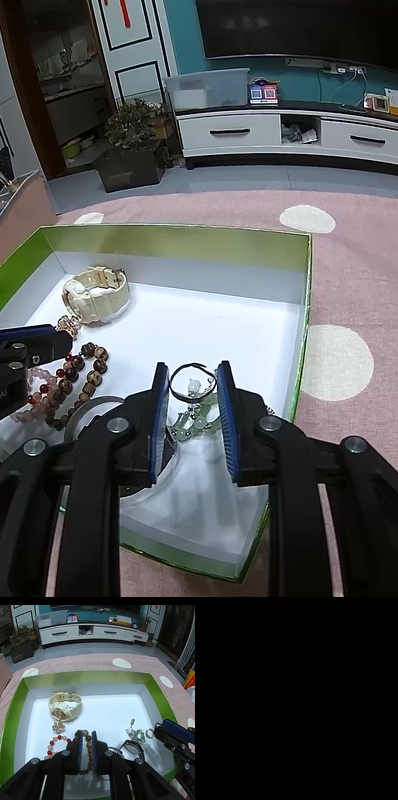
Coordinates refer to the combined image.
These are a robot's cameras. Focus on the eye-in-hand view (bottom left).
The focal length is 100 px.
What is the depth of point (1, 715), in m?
0.20
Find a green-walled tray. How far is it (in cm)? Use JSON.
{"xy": [10, 709], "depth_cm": 12.6}
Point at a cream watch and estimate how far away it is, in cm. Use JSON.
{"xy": [64, 706], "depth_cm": 16.6}
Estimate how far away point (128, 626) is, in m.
1.25
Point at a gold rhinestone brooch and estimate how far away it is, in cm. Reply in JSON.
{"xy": [58, 728], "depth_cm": 17.4}
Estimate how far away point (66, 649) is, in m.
1.30
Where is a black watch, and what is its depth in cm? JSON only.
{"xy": [133, 748], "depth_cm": 14.4}
